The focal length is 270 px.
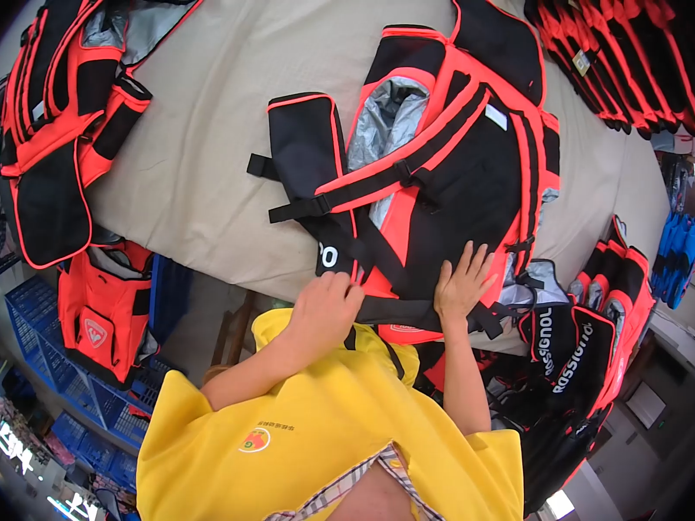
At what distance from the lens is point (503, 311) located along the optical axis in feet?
1.741

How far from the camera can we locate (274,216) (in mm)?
449

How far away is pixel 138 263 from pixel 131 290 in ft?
0.427

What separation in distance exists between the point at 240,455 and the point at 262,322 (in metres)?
0.340

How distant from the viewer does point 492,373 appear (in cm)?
108.9

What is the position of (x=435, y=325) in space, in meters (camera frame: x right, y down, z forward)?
(0.194, 0.143, 0.552)

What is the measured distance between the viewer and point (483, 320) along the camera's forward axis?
1.764ft

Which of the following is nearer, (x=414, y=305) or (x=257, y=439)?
(x=257, y=439)

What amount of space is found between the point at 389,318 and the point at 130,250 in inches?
38.68

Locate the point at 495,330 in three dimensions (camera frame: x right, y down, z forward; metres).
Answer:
(0.342, 0.163, 0.531)

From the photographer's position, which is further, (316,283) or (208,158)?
(208,158)

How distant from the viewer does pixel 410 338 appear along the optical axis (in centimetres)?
61.5

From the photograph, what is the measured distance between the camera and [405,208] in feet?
1.356

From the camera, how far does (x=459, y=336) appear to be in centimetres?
48.2

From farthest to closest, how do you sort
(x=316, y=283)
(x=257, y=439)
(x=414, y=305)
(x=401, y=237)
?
1. (x=414, y=305)
2. (x=401, y=237)
3. (x=316, y=283)
4. (x=257, y=439)

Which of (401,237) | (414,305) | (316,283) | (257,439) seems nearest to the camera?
(257,439)

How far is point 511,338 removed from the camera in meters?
0.693

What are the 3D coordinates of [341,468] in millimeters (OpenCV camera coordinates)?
(-6, 189, 187)

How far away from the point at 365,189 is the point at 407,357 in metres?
0.392

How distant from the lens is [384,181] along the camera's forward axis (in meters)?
0.383

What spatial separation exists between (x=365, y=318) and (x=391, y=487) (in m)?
0.295

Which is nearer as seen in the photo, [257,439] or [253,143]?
[257,439]

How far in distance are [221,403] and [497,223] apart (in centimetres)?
60.2
